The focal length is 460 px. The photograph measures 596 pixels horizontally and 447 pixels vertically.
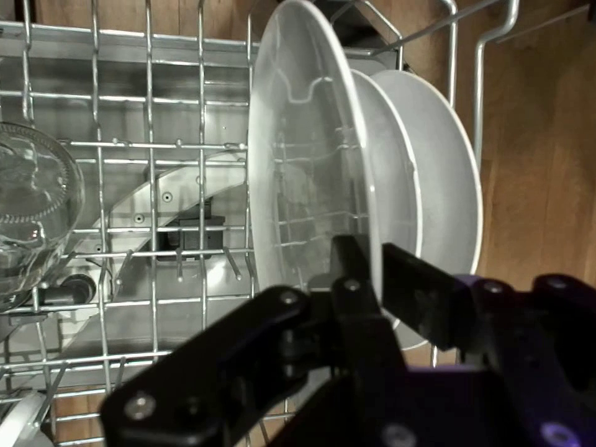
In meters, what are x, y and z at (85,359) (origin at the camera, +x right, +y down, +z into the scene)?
(-0.176, 0.113, 0.373)

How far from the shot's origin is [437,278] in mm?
134

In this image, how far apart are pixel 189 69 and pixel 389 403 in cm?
75.4

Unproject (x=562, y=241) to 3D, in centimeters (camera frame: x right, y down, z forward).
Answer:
(69.3, 4.7, 121.1)

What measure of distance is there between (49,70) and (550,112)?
3.621ft

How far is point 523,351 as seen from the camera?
9.4 centimetres

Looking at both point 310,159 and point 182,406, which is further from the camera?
point 310,159

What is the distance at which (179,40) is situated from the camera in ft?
2.298

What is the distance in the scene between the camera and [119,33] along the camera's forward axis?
69.9cm

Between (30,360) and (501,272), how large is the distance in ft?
3.606

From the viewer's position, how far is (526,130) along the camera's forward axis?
1135mm

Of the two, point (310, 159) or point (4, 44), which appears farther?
point (4, 44)

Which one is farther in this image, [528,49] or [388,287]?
[528,49]

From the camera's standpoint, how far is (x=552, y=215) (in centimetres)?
119.1

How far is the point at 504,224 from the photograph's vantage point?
116.7cm

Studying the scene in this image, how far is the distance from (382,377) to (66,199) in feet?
0.704

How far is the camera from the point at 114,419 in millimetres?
79

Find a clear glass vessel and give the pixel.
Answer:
[0, 198]
